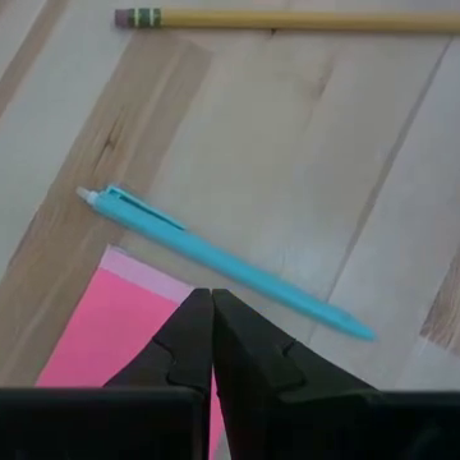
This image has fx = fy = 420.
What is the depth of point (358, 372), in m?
0.18
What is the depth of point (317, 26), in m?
0.19
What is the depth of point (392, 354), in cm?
18.5
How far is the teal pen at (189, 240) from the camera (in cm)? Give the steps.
Real size ≈ 14.0 cm
Opposite edges: (89, 190), (374, 333)
Apparent size = √((374 - 89)² + (333 - 190)²) = 319 px
Distance from the camera = focal length · real size / apparent size = 420 · 14.0 / 319 = 18.4 cm
